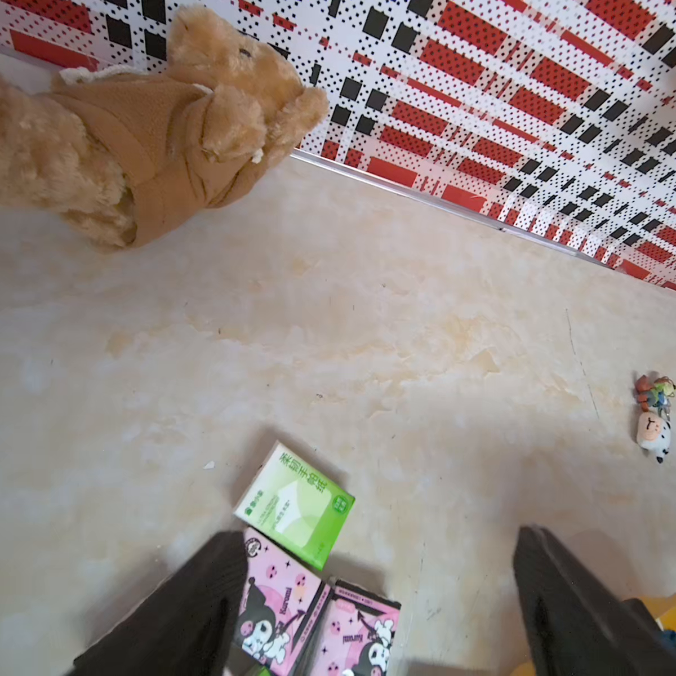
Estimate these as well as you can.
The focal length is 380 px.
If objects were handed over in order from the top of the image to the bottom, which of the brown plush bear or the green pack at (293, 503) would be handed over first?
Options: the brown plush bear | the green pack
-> the brown plush bear
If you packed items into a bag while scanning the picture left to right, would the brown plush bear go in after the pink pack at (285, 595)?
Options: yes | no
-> no
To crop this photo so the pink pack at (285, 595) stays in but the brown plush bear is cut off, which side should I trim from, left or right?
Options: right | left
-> left
